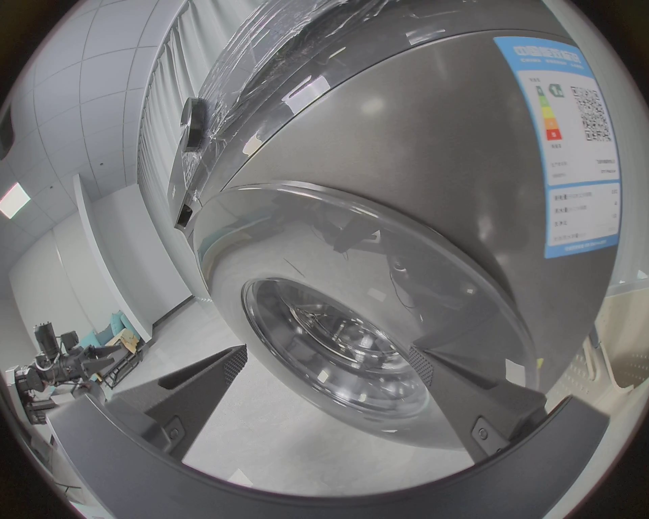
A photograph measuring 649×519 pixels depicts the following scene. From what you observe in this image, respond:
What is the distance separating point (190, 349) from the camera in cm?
132.4

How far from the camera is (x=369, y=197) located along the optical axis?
3.57 inches

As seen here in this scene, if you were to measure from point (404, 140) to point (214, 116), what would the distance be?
14.7 centimetres

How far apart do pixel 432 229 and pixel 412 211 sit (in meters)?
0.014

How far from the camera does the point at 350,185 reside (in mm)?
93

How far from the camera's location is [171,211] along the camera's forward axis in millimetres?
287

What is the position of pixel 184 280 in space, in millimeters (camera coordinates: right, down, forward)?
(-2843, 440, 2984)

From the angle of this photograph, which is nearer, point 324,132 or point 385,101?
point 385,101

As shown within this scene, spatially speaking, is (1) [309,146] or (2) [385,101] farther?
(1) [309,146]

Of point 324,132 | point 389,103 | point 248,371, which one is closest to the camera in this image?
point 389,103

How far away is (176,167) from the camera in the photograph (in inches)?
7.81

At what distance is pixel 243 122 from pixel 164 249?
4.216 metres

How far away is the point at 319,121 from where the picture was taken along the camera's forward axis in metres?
0.080

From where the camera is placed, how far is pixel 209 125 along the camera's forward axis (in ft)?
0.370

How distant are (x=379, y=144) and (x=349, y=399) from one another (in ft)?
1.327

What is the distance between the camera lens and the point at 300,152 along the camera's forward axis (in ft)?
0.313

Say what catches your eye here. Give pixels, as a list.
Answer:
- door (325, 257)

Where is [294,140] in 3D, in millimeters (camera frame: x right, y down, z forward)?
(-18, -71, 93)
